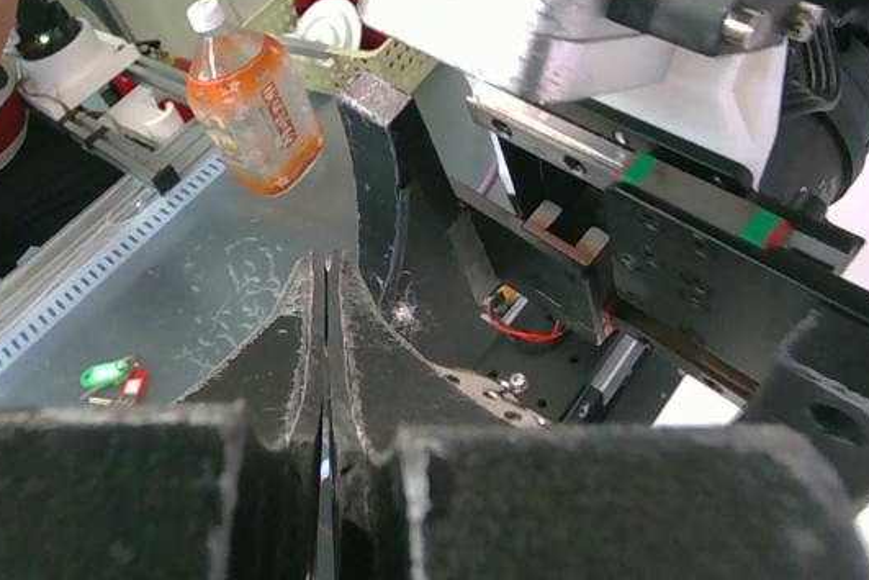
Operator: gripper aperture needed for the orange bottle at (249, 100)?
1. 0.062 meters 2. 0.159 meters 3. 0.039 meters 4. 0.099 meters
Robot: 4
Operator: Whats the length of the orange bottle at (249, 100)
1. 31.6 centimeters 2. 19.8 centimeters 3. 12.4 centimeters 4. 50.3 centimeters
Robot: 2
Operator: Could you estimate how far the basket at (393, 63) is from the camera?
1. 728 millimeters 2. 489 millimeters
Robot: 1
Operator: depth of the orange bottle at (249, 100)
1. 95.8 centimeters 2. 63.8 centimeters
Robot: 2
